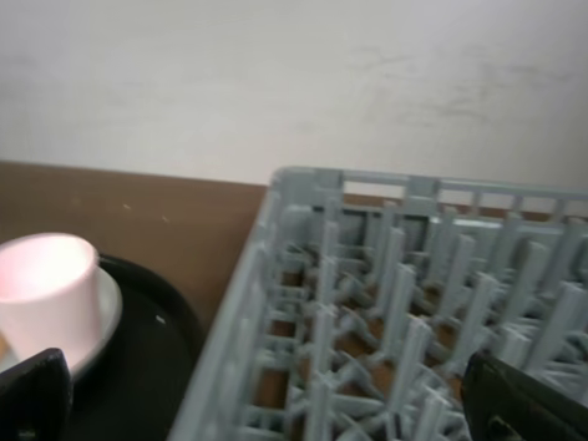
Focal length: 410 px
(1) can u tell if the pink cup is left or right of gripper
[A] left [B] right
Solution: A
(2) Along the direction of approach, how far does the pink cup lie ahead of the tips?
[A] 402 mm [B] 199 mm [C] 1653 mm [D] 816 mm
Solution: B
